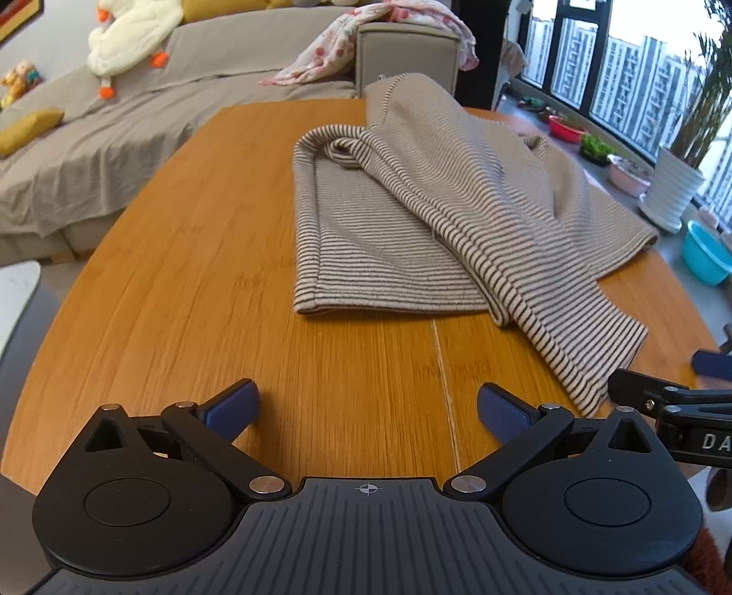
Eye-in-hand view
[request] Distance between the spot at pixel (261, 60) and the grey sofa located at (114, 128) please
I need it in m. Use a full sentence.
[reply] Between the spot at pixel (261, 60) and the grey sofa located at (114, 128), the distance is 0.611 m.
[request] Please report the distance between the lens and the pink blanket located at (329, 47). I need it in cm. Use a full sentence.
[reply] The pink blanket located at (329, 47) sits 74.8 cm from the camera.
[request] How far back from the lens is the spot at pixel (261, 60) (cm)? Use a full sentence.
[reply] The spot at pixel (261, 60) lies at roughly 101.0 cm from the camera.
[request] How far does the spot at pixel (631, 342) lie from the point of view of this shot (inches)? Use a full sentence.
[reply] In camera coordinates, the spot at pixel (631, 342) has a depth of 6.3 in.
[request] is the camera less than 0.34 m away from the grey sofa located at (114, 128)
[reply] nope
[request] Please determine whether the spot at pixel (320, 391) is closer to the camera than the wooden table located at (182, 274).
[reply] yep
